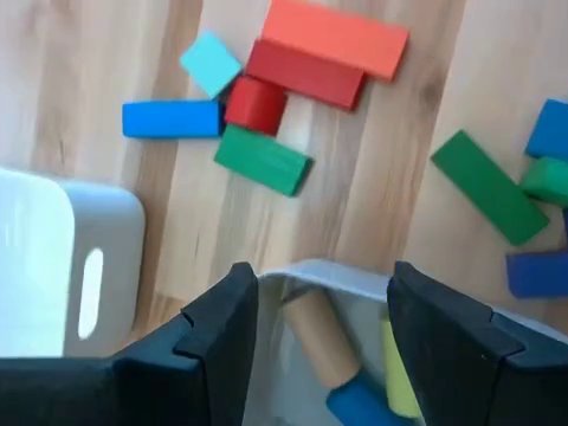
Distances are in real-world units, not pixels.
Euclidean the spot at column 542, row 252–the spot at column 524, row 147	6.5 centimetres
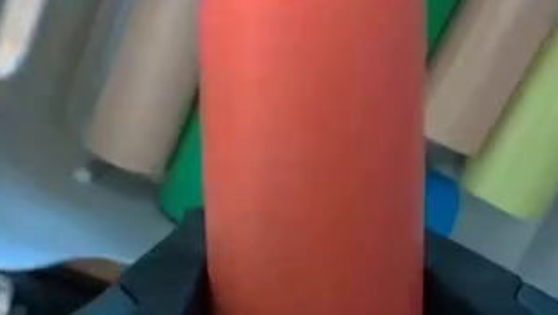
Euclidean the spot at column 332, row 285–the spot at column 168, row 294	2.0 centimetres
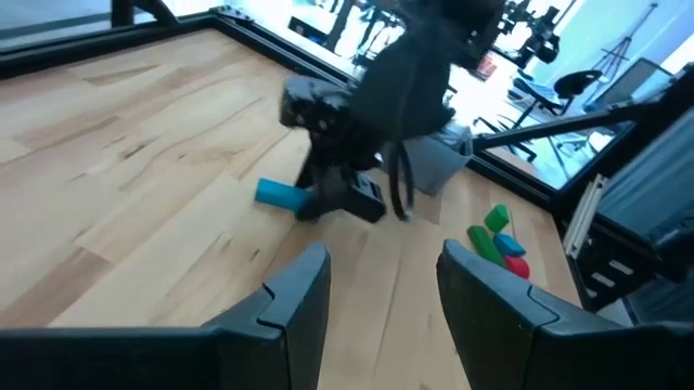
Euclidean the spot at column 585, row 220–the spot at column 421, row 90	49.9 centimetres
